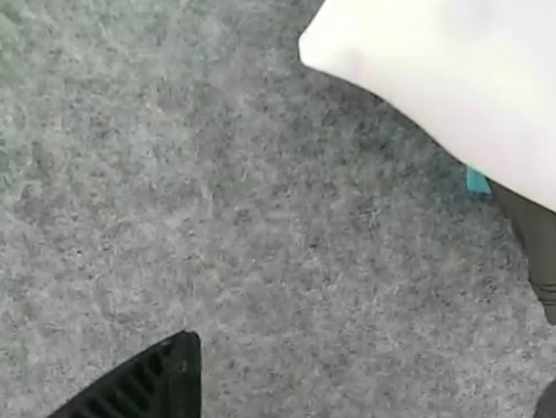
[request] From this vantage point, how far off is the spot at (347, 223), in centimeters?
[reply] Approximately 20.3 cm.
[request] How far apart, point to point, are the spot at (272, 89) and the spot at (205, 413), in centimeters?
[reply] Approximately 11.8 cm.
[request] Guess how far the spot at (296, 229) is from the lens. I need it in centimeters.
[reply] Approximately 20.2 cm.
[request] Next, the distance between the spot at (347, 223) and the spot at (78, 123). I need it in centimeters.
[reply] Approximately 9.2 cm.
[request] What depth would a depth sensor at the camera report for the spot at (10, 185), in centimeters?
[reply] Approximately 19.2 cm.
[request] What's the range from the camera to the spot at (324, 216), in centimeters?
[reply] Approximately 20.2 cm.
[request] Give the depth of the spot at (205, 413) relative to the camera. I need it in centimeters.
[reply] Approximately 21.6 cm.
